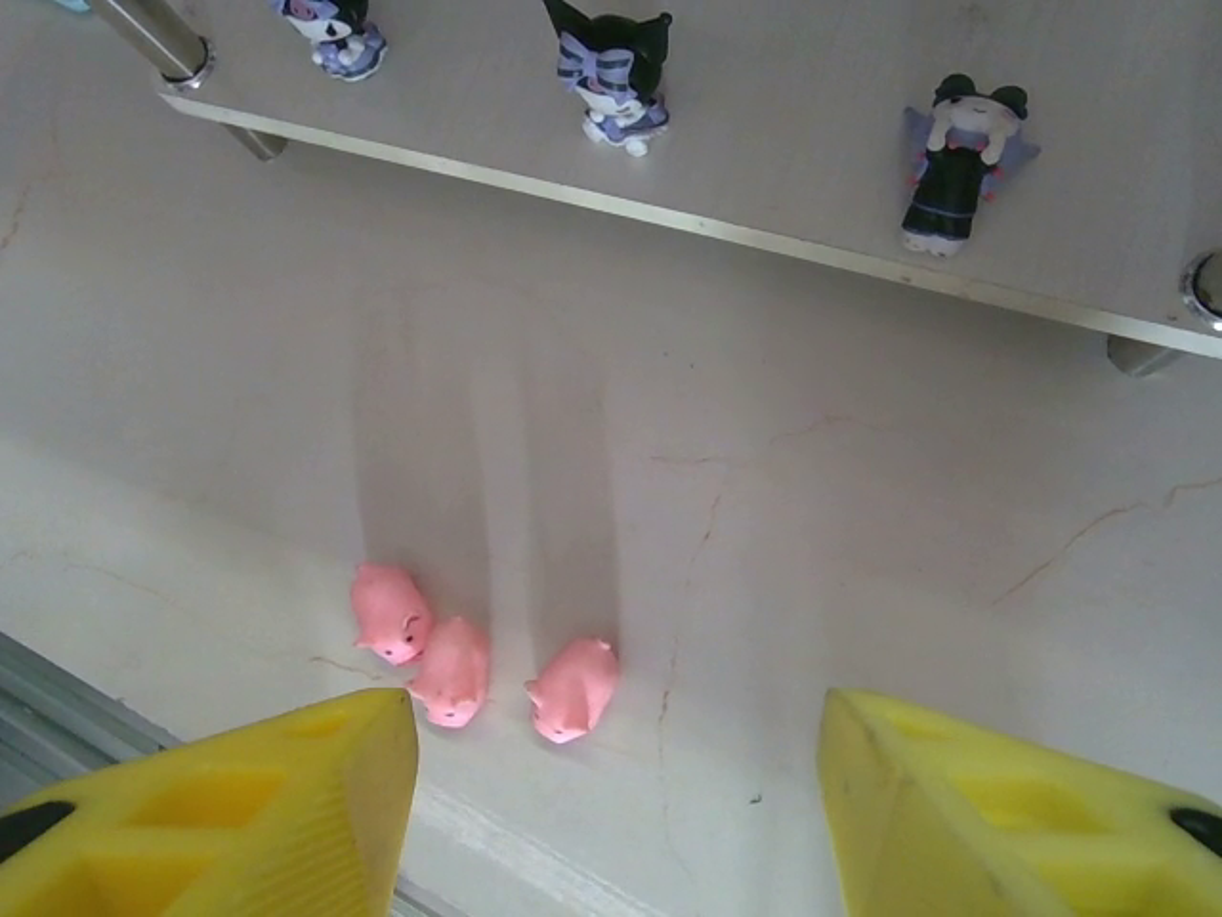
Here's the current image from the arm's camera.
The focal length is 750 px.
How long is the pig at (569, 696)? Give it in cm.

I'd put the pig at (569, 696) at 4.5cm.

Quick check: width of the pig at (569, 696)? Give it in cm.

Somewhere near 3.1cm.

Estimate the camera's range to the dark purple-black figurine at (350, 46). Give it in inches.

Close to 12.8in.

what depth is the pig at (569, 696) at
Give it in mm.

310mm, roughly.

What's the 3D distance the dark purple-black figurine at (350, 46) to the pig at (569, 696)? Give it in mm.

295mm or so.

